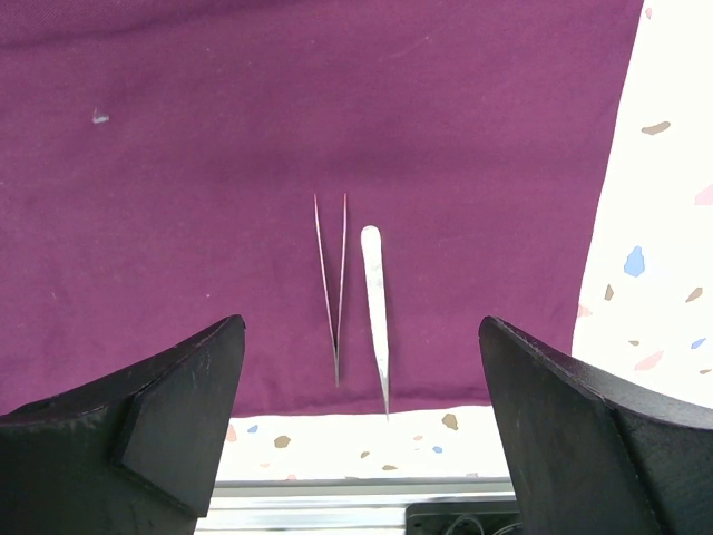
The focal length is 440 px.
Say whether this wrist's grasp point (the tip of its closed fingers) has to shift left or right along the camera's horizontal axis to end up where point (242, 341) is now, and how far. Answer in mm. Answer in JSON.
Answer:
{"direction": "left", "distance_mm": 40}

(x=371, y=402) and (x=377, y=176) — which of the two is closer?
(x=377, y=176)

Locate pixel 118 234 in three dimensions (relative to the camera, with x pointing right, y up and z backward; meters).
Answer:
(-0.138, 0.022, -0.242)

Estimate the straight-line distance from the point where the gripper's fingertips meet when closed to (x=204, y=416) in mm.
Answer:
58

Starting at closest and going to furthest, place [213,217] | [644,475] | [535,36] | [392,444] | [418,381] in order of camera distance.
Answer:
[644,475]
[535,36]
[213,217]
[418,381]
[392,444]

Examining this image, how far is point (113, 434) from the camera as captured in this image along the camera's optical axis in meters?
0.072

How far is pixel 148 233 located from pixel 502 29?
0.208 metres

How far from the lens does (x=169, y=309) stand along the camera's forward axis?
266 mm

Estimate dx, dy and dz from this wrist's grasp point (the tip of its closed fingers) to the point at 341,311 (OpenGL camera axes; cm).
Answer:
(-1.3, -0.5, -11.8)

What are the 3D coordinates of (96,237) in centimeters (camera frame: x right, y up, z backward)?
(-15.1, 2.1, -24.3)

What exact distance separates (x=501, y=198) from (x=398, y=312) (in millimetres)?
90

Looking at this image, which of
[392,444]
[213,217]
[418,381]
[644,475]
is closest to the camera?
[644,475]

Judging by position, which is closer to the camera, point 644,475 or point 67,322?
point 644,475

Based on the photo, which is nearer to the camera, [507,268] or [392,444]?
[507,268]

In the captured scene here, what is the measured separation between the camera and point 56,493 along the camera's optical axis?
60 mm

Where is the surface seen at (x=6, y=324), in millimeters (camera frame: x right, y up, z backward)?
(-226, -32, -272)

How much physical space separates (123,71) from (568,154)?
0.725 feet

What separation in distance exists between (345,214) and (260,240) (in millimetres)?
50

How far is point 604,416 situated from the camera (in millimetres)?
74

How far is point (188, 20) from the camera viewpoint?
0.191 meters

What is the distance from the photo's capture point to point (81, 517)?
0.221 ft

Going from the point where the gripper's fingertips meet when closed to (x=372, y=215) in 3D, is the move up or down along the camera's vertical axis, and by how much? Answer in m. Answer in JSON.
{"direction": "up", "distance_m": 0.050}

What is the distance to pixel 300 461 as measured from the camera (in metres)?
0.341

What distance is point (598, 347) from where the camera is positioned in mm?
287

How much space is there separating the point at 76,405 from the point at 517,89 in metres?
0.214

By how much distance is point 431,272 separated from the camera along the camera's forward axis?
0.841 ft

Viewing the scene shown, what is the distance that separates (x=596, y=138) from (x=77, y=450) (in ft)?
0.801
